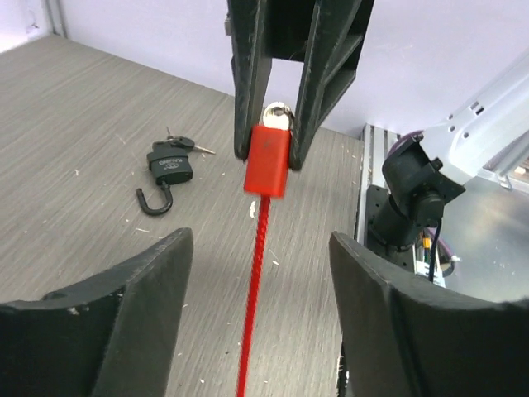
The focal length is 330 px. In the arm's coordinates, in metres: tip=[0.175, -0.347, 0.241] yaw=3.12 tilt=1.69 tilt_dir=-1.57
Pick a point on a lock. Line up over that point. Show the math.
Lock: at (169, 167)
Where the gripper would land: (250, 269)
Gap right in the image ≈ -0.099 m
Gap up in the image ≈ 0.261 m
Image right, in the arm's axes = (cos(yaw), sin(yaw)) = (cos(3.12), sin(3.12)) = (-1.000, 0.022)
Image up, in the arm's axes = (-sin(yaw), cos(yaw)) = (-0.022, -1.000)
Move = gap right × image right + gap up × image up = -0.099 × (-1.000, 0.022) + 0.261 × (-0.022, -1.000) = (0.093, -0.263) m
Target = tip + move = (0.175, -0.347) + (0.093, -0.263) = (0.268, -0.610) m
Length of the move = √(0.093² + (-0.263)²) = 0.279 m
Lined up before moving (within 0.02 m)? 0.279 ≥ 0.02, so no
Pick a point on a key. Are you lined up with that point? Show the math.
Key: at (183, 142)
Where the gripper would land: (250, 269)
Gap right in the image ≈ -0.094 m
Gap up in the image ≈ 0.334 m
Image right, in the arm's axes = (cos(yaw), sin(yaw)) = (cos(3.12), sin(3.12)) = (-1.000, 0.022)
Image up, in the arm's axes = (-sin(yaw), cos(yaw)) = (-0.022, -1.000)
Move = gap right × image right + gap up × image up = -0.094 × (-1.000, 0.022) + 0.334 × (-0.022, -1.000) = (0.087, -0.336) m
Target = tip + move = (0.175, -0.347) + (0.087, -0.336) = (0.262, -0.683) m
Length of the move = √(0.087² + (-0.336)²) = 0.347 m
Lined up (within 0.02 m)? 0.347 ≥ 0.02, so no
